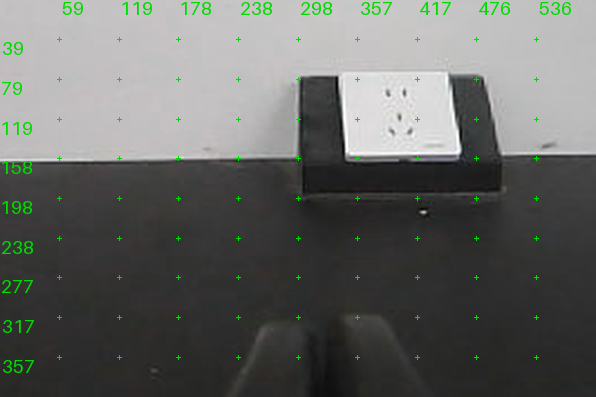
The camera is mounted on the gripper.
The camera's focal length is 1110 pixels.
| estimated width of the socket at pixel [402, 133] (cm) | 8.4 |
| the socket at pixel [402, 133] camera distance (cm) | 81.4 |
